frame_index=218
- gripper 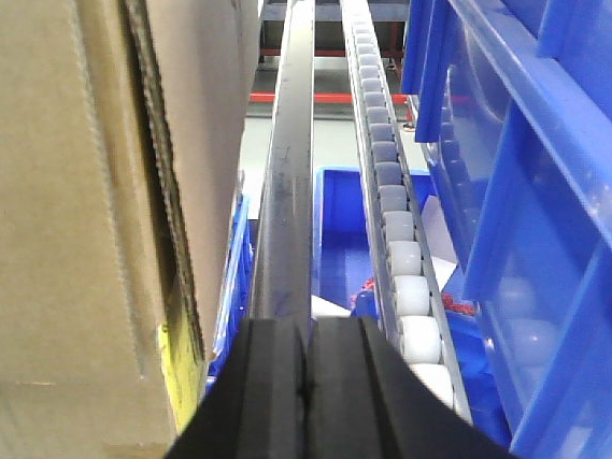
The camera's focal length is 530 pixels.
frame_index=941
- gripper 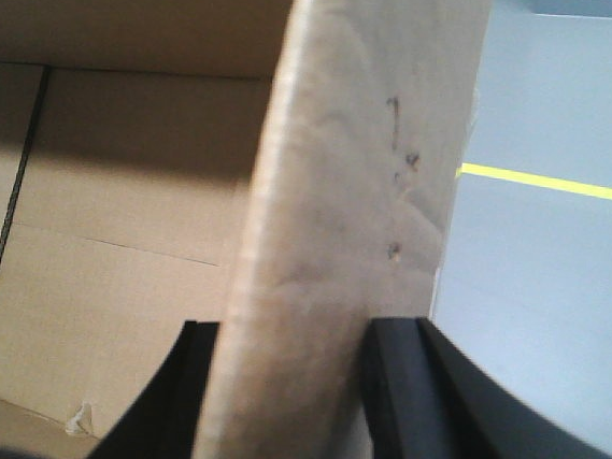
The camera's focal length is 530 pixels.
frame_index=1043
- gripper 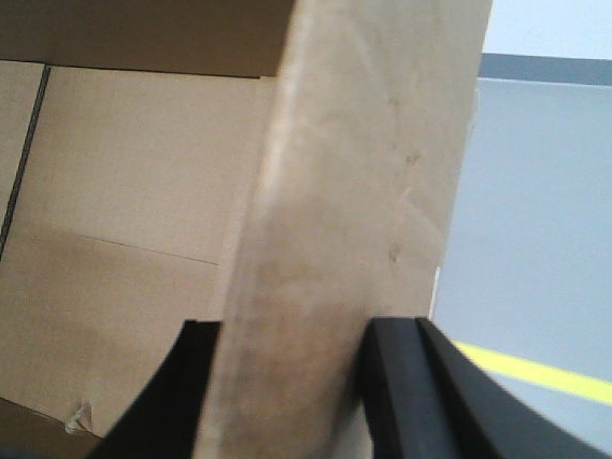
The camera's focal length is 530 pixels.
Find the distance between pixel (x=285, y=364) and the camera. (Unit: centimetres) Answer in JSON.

{"estimate_cm": 8.2}

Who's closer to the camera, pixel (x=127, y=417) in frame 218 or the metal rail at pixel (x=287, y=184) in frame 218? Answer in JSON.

{"estimate": "pixel (x=127, y=417) in frame 218"}

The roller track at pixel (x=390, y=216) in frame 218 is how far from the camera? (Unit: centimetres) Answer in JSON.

{"estimate_cm": 43.7}

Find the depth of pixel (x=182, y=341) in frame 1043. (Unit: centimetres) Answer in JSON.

{"estimate_cm": 10.0}

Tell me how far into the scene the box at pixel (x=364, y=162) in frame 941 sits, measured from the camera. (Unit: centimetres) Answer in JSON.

{"estimate_cm": 10.2}

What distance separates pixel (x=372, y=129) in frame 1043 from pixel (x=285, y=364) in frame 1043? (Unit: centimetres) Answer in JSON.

{"estimate_cm": 5.2}

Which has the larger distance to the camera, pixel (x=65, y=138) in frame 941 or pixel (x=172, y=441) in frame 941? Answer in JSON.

{"estimate": "pixel (x=65, y=138) in frame 941"}

